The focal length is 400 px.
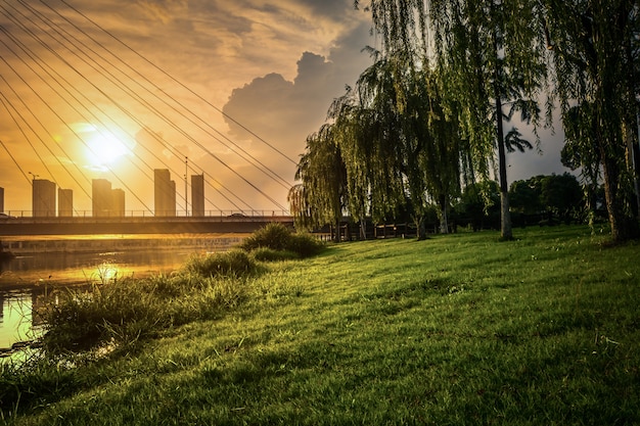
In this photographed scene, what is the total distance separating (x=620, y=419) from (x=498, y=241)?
574 inches

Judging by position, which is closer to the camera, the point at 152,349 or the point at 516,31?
the point at 516,31

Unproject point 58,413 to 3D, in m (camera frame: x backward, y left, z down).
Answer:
(-4.78, 3.16, 2.42)

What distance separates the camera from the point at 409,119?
64.3 feet

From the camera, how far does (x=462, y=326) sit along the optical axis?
613 centimetres

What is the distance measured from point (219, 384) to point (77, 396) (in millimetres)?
2104

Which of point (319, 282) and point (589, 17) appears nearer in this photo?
point (589, 17)

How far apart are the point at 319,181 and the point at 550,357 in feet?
85.1

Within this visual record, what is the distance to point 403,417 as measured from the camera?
3578 mm

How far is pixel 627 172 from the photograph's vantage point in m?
6.31

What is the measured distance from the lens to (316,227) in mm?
37312

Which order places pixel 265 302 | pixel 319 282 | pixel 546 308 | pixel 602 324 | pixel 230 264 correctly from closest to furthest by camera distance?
1. pixel 602 324
2. pixel 546 308
3. pixel 265 302
4. pixel 319 282
5. pixel 230 264

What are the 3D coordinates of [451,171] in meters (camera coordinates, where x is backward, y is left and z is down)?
(-19.53, -6.49, -2.07)

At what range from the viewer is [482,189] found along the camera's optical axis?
24.7ft

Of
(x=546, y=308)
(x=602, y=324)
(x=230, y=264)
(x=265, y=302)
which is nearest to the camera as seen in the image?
(x=602, y=324)

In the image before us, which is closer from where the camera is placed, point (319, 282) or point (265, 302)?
point (265, 302)

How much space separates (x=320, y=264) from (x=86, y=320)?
11.3 meters

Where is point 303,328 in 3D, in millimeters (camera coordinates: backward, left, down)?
(-7344, 313, 2146)

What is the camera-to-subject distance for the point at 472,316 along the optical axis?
660 centimetres

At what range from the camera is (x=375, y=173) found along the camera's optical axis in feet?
65.6

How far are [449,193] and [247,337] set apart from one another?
51.9 ft

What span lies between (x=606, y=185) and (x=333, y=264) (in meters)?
10.9

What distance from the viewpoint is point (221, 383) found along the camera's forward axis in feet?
16.3
